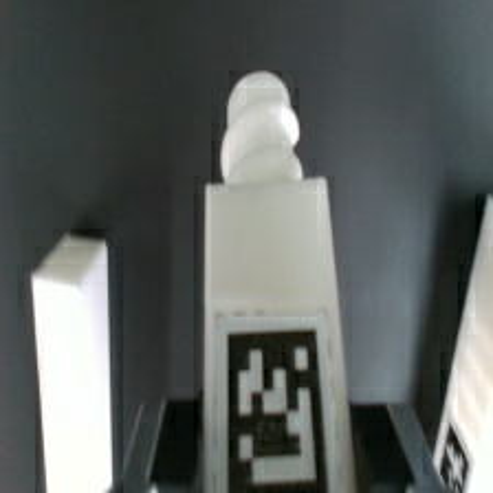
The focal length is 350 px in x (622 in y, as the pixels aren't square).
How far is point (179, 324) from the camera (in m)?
0.186
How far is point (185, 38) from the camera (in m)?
0.157
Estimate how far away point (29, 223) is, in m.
0.176
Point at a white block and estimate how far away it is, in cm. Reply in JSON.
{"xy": [71, 285], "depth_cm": 15.0}
